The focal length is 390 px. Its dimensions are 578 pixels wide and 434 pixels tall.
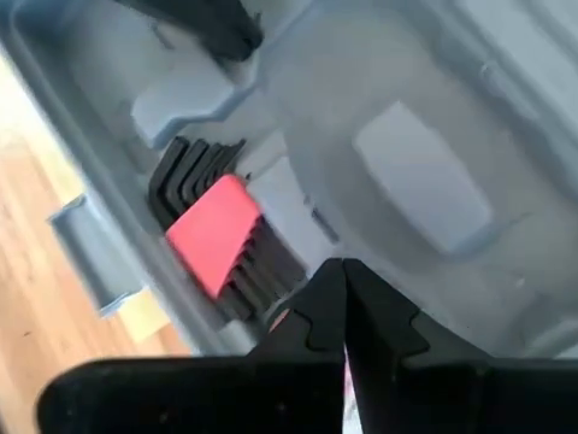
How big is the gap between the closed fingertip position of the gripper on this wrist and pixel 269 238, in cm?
3.4

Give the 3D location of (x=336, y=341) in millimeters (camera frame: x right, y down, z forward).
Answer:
(8, 20, 63)

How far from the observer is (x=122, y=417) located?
0.122 feet

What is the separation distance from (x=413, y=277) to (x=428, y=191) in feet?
0.090

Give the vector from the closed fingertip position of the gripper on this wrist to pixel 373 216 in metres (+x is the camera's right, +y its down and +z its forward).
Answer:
(0.011, -0.019, 0.015)

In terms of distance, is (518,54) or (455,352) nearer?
(455,352)

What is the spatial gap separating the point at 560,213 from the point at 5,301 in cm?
23.3

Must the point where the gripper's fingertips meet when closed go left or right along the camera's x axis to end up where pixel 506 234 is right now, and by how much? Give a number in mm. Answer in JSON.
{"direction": "right", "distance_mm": 49}

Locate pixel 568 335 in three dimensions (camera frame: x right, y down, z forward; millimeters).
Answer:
(80, 34, 106)

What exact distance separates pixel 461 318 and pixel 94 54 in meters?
0.162

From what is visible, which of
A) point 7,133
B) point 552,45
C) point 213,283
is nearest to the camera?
point 552,45

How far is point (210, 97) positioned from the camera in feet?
0.452

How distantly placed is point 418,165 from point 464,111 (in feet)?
0.069

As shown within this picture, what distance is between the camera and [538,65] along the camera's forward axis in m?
0.105

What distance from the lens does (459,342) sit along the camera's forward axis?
6.3cm

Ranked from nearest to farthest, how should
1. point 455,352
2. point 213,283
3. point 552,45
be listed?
point 455,352 < point 552,45 < point 213,283

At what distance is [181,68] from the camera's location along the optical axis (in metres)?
0.141

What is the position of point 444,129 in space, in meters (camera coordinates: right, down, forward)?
(0.048, -0.027, 0.117)

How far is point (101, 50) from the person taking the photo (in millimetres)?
152

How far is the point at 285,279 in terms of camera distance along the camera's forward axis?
0.130 metres

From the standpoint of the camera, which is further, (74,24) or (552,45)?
(74,24)

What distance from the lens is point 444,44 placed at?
0.380 ft

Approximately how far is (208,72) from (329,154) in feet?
0.171

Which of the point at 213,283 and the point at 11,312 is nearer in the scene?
the point at 213,283

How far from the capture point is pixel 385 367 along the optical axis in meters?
0.069

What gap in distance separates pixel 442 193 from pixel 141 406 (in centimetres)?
10.4

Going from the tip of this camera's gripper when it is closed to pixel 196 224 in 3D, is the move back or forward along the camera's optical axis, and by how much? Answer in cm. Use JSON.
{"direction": "forward", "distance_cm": 2.6}
